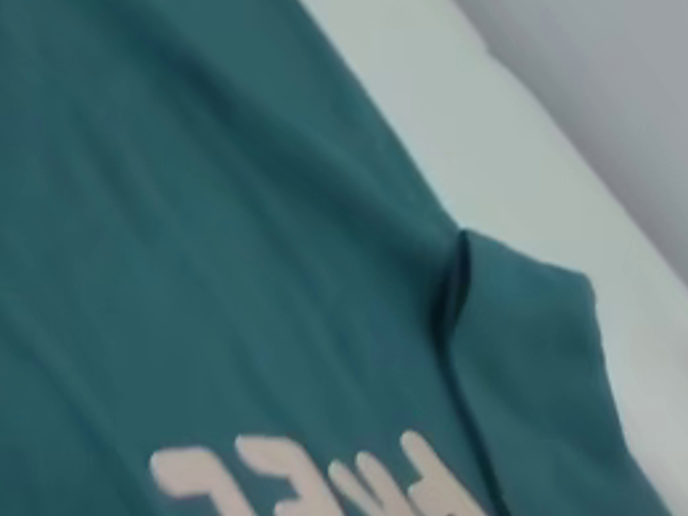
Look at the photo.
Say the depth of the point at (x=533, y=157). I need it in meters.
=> Depth: 0.89 meters.
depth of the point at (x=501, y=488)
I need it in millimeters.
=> Depth: 518 millimeters.
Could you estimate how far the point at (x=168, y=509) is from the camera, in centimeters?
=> Maybe 35 centimeters.
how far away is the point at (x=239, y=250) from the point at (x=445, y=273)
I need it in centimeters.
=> Estimated: 11 centimeters.
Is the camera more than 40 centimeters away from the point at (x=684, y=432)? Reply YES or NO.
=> YES
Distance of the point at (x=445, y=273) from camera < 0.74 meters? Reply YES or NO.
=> YES
